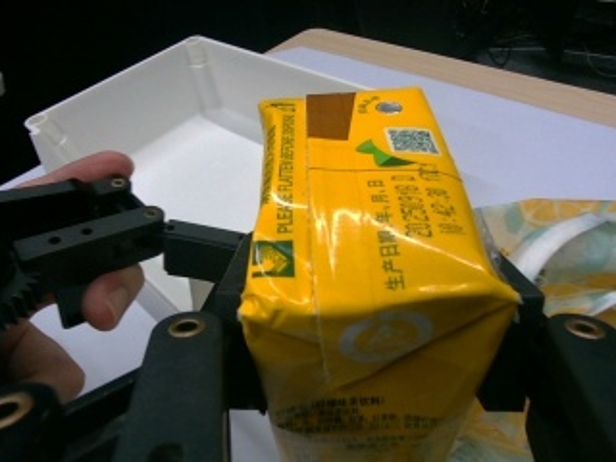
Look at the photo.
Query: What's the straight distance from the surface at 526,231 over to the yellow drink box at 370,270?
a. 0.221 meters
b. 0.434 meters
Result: a
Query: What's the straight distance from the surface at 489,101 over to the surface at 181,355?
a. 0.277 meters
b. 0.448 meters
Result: b
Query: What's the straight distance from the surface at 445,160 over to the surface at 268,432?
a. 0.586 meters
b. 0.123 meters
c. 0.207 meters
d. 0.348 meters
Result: c
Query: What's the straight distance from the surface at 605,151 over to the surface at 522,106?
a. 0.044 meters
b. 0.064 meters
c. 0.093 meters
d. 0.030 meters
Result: c
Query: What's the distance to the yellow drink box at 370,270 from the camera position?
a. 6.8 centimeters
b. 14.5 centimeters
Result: a
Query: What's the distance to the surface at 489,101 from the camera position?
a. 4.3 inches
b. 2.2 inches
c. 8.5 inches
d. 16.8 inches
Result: d
